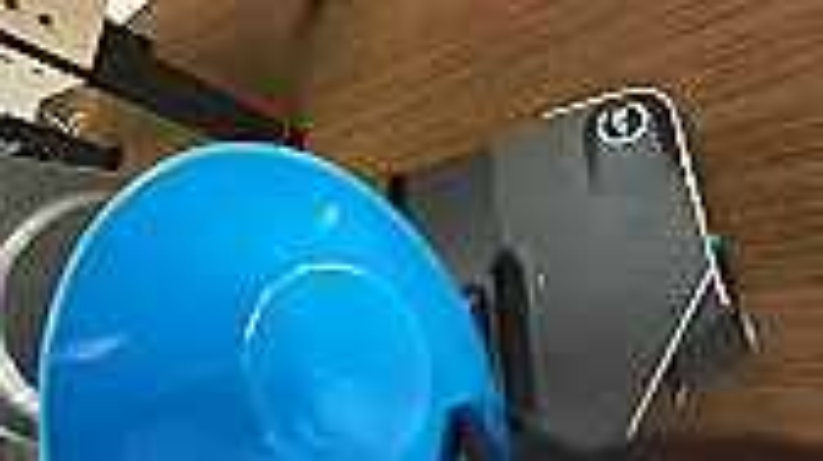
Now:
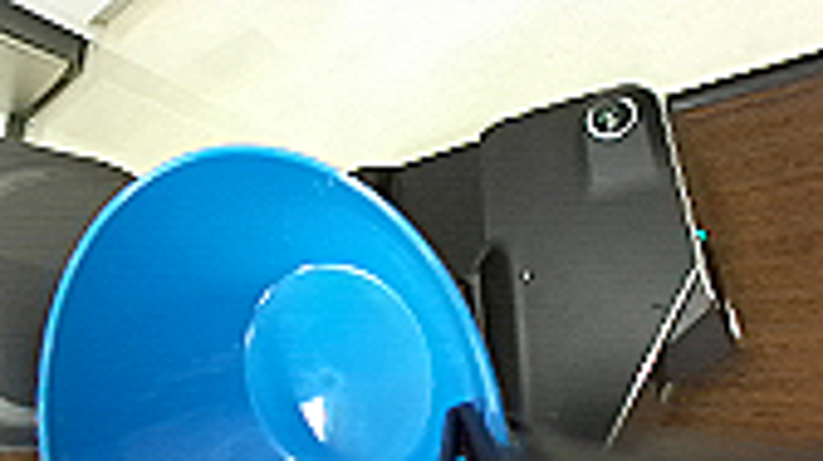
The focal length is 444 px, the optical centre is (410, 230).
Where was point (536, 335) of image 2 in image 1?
[549, 340]
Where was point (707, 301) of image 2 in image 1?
[722, 306]
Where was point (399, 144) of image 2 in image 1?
[408, 150]
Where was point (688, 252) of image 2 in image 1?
[702, 257]
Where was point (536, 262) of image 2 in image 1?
[549, 267]
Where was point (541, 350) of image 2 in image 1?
[554, 355]
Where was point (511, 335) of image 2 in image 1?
[525, 340]
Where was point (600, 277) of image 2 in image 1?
[612, 281]
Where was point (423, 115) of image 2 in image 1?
[432, 120]
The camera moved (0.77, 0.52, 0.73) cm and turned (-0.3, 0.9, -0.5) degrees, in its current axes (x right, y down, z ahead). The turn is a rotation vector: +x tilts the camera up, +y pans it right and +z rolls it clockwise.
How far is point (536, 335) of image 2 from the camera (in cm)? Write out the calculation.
In image 1: (549, 340)
Lens distortion: small
Corrected for the turn = (549, 340) rotated by (0.3, -0.9, 0.5) degrees = (540, 338)
Disparity in x = 540 - 536 = 4 px, too small to triangulate
Depth ≈ 49.6 cm
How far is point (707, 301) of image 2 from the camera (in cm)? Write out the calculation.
In image 1: (722, 306)
Lens distortion: small
Corrected for the turn = (722, 306) rotated by (0.3, -0.9, 0.5) degrees = (711, 305)
Disparity in x = 711 - 707 = 4 px, too small to triangulate
Depth ≈ 42.8 cm
